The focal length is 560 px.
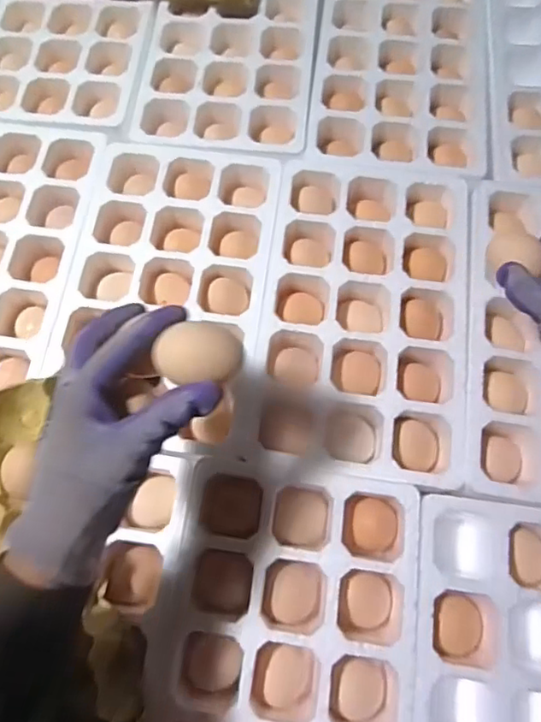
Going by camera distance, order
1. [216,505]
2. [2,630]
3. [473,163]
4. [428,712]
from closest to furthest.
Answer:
[2,630]
[428,712]
[216,505]
[473,163]

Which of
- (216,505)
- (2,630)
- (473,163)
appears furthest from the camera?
(473,163)

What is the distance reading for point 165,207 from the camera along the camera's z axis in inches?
21.65

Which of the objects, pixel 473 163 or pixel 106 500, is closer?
pixel 106 500

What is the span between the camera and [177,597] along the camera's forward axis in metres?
0.46

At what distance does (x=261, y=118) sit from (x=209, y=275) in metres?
0.20

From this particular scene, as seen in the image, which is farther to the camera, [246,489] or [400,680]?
[246,489]

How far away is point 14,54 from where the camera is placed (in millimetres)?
625

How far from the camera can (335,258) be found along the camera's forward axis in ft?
1.72

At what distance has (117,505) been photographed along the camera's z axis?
0.31m

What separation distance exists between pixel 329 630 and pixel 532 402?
0.25m

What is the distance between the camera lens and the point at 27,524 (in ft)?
0.97

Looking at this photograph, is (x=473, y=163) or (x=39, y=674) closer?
(x=39, y=674)

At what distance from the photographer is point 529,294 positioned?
1.325ft

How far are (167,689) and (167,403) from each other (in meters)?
0.25

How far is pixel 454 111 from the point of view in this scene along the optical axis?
0.59 meters

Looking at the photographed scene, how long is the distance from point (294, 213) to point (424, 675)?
392 mm

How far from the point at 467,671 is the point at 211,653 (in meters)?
0.19

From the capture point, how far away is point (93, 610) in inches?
16.71

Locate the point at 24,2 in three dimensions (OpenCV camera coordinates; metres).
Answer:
(-0.301, -0.439, 0.642)

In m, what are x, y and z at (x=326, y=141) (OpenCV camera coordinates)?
(0.061, -0.241, 0.593)

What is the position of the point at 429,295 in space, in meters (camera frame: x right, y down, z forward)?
(0.151, -0.064, 0.534)

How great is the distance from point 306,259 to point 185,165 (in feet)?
0.55
